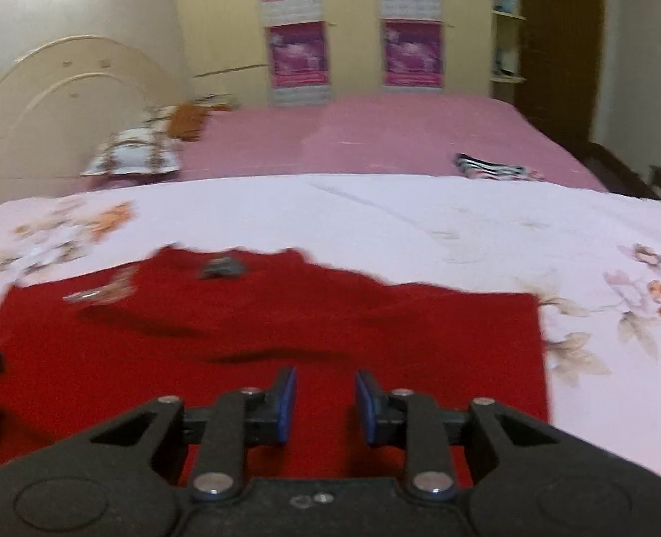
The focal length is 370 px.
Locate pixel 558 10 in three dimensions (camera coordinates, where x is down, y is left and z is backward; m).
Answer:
(-2.049, -1.769, -1.958)

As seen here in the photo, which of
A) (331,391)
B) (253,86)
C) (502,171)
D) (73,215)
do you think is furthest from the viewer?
(253,86)

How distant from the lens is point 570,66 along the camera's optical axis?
2239mm

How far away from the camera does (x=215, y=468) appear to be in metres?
0.059

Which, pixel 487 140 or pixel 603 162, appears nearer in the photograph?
pixel 487 140

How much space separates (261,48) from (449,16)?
1.232 metres

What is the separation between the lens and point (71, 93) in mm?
1167

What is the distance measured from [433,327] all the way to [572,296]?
139mm

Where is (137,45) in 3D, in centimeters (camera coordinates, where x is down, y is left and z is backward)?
(-127.3, 107.7, -160.9)

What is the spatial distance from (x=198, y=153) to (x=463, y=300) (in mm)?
1468

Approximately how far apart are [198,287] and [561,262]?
0.304 metres

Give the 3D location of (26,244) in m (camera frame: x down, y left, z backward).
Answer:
(-0.040, 0.413, -0.381)

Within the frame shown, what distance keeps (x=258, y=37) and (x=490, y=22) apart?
151.2cm

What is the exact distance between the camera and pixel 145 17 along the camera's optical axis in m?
1.613

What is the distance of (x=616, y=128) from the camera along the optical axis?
89.69 inches

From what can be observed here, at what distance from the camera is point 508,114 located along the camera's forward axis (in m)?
1.495

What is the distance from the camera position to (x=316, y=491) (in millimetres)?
55

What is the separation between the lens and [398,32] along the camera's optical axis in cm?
200.1

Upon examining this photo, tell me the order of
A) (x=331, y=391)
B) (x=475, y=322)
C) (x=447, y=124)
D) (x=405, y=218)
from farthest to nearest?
1. (x=447, y=124)
2. (x=405, y=218)
3. (x=475, y=322)
4. (x=331, y=391)

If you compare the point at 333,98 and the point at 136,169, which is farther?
the point at 333,98

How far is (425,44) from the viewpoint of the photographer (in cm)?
203.4

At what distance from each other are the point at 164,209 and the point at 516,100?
300.2cm

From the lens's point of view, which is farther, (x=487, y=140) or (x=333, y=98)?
(x=333, y=98)
